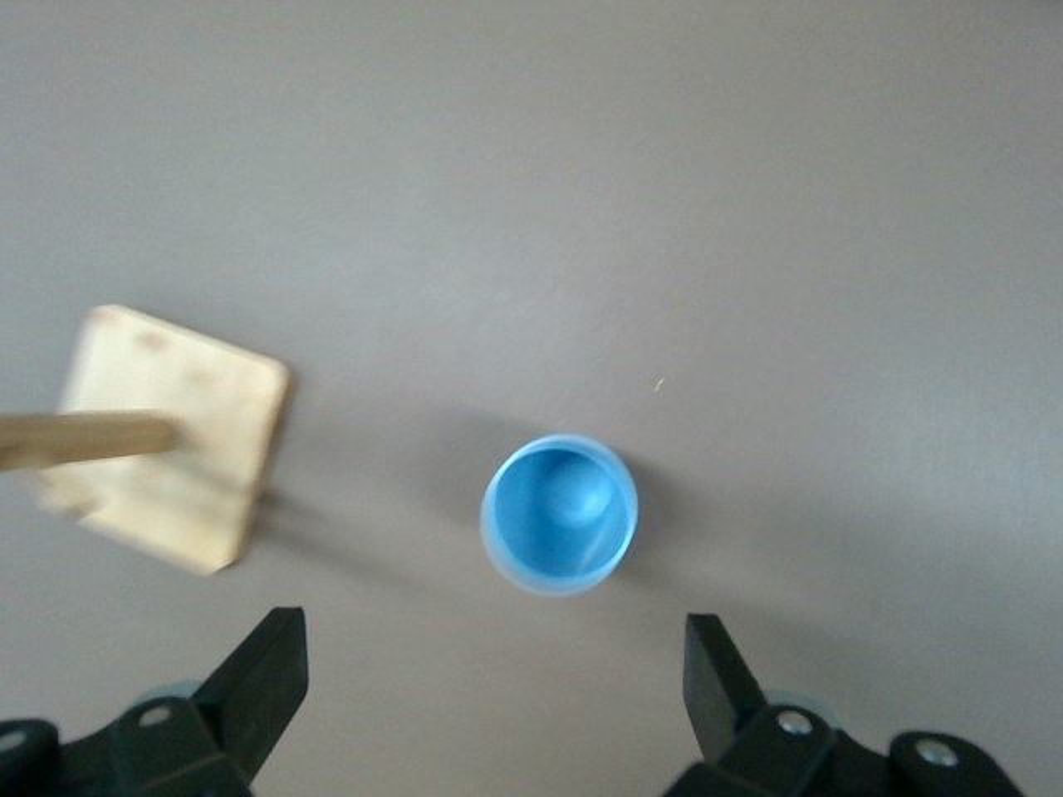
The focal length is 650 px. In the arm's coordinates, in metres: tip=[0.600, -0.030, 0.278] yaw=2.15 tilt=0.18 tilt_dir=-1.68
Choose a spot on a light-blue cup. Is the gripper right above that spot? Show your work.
Light-blue cup: pixel (558, 513)
Where the gripper would land: (579, 507)
Error right in the picture ≈ -0.014 m
Error up in the picture ≈ -0.004 m
Picture right, in the arm's axes = (cos(yaw), sin(yaw)) = (cos(2.15), sin(2.15)) = (-0.547, 0.837)
Picture up, in the arm's axes = (-sin(yaw), cos(yaw)) = (-0.837, -0.547)
Move = error right × picture right + error up × picture up = -0.014 × (-0.547, 0.837) + (-0.004) × (-0.837, -0.547) = (0.011, -0.010) m
Goal = tip + move = (0.600, -0.030) + (0.011, -0.010) = (0.611, -0.040) m
Distance to move = √(0.011² + (-0.010)²) = 0.015 m
Lined up (within 0.02 m)? 0.015 < 0.02, so yes
